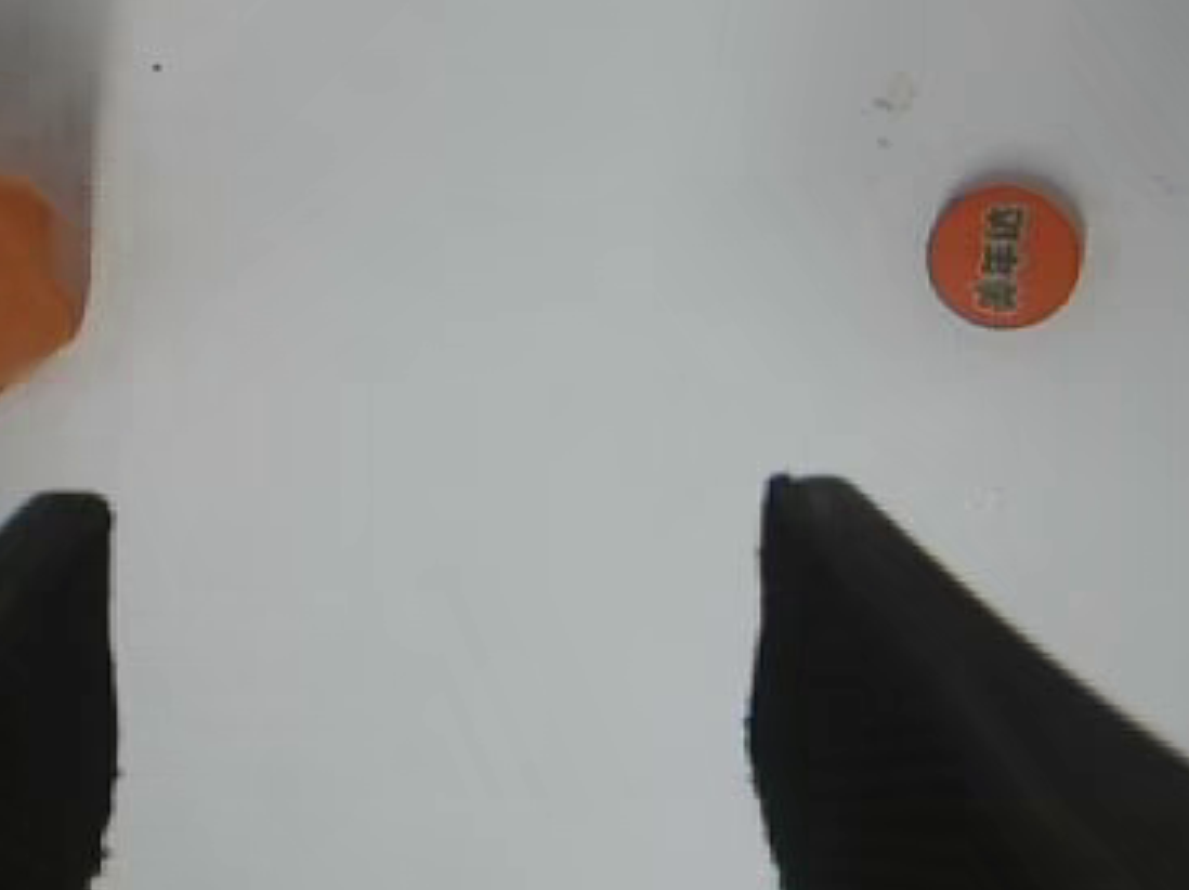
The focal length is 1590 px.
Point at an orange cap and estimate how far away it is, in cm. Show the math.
Location: (1005, 248)
Opposite edges: (1007, 186), (1007, 329)
Apparent span = 329 − 186 = 143 px
Real span ≈ 2.9 cm
Distance = focal length × real span / apparent span = 1590 × 2.9 / 143 = 32.2 cm
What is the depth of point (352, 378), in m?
0.391
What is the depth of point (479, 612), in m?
0.378
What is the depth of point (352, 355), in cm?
39.1
